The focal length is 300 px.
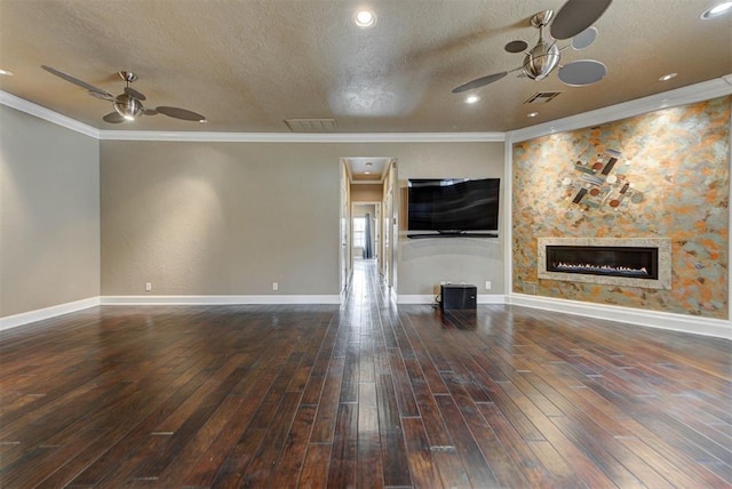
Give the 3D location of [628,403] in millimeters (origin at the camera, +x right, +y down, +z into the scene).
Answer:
(1782, 1083, 2045)

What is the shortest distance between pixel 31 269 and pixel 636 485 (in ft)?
20.7

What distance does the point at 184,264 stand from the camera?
506 cm

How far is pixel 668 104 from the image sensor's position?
3.67 meters

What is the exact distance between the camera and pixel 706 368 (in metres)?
2.59

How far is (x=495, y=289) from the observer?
5156mm

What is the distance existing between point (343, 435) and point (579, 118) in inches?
200

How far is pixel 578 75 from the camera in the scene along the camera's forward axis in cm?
254

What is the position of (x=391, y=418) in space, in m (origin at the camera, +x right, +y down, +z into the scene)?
(0.16, 1.09, 1.88)

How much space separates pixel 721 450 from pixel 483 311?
3.06 m

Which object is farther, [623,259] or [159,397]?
[623,259]

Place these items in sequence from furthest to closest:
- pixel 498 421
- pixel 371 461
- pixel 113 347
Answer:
pixel 113 347 > pixel 498 421 > pixel 371 461

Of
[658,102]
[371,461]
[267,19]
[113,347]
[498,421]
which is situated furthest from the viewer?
[658,102]

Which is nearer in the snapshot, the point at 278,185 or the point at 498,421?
the point at 498,421

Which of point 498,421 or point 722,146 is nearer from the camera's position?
point 498,421

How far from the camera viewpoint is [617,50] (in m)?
2.81

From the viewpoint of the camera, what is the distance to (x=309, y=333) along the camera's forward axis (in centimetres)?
358

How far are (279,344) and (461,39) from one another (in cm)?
339

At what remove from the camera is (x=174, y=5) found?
224 cm

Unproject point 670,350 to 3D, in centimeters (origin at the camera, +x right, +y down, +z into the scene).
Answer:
(307, 106, 303)

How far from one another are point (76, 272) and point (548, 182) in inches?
292

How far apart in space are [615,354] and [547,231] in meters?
2.26

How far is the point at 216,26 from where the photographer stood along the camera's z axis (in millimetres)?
2469
